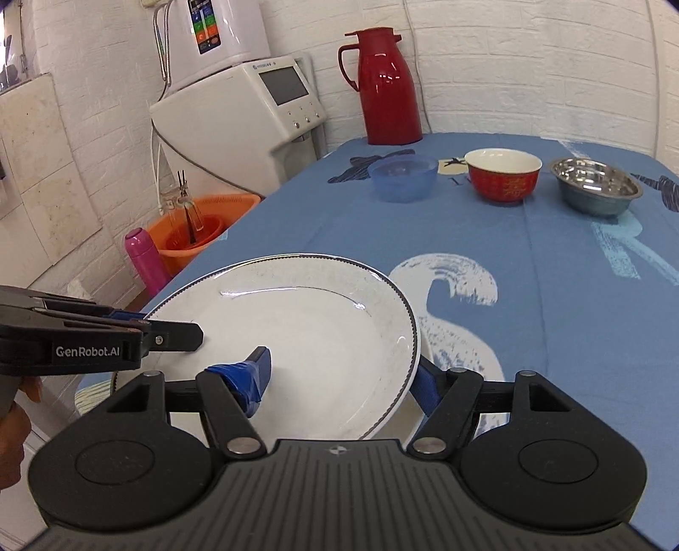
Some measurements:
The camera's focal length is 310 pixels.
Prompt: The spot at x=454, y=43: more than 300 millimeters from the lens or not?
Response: Yes

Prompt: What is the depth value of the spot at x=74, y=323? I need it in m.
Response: 0.092 meters

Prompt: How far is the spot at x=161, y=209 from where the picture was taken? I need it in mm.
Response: 916 millimeters

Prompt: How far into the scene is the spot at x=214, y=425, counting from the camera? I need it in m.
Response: 0.062 meters

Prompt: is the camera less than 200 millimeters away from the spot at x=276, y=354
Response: Yes

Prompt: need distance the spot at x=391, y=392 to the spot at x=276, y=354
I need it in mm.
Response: 66 millimeters

